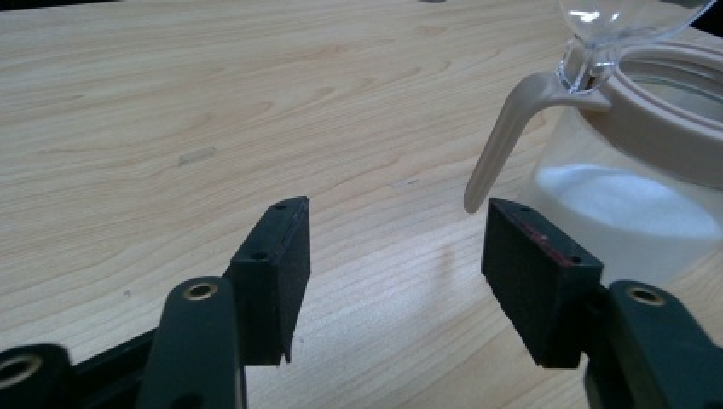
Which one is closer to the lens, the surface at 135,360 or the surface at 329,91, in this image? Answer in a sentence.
Of the surface at 329,91 and the surface at 135,360, the one nearer the lens is the surface at 135,360.

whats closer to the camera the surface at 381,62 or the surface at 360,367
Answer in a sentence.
Between the surface at 381,62 and the surface at 360,367, the one more in the foreground is the surface at 360,367.

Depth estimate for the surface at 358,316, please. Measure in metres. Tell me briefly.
The surface at 358,316 sits 0.162 metres from the camera.

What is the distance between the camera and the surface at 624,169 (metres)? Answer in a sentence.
The picture puts the surface at 624,169 at a depth of 0.133 metres.

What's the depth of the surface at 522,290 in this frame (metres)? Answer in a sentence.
The surface at 522,290 lies at roughly 0.083 metres from the camera.

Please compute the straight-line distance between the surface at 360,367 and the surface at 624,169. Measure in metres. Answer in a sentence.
The surface at 360,367 and the surface at 624,169 sit about 0.124 metres from each other.

